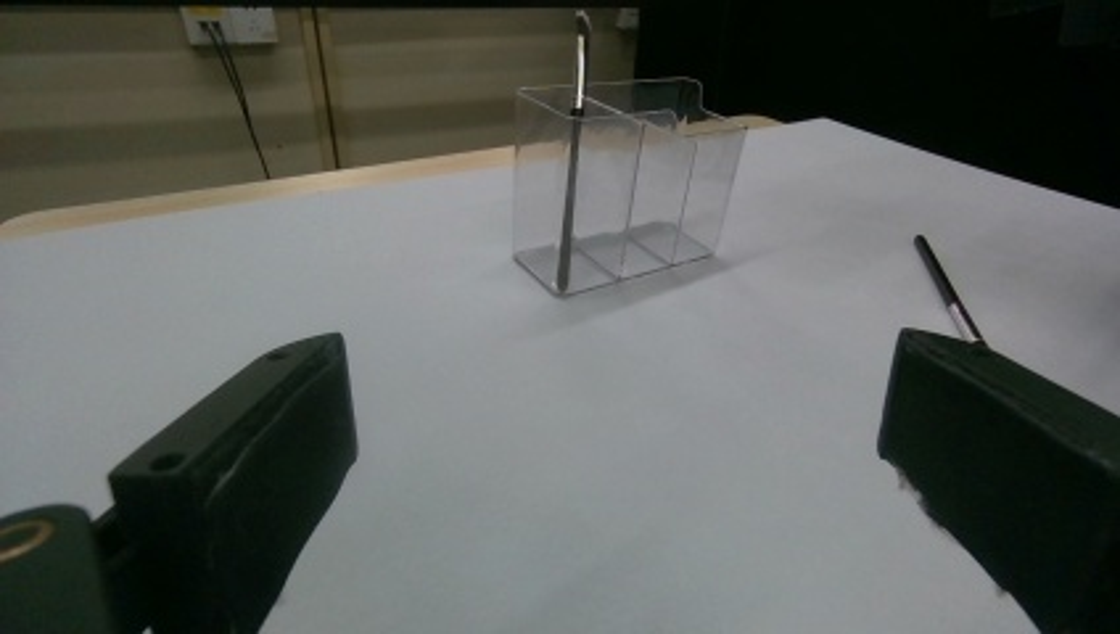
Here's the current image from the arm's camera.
The physical width of the organizer @ x=659, y=149 comes out to 13 centimeters.
From the lens, the organizer @ x=659, y=149 is about 30 centimeters away.
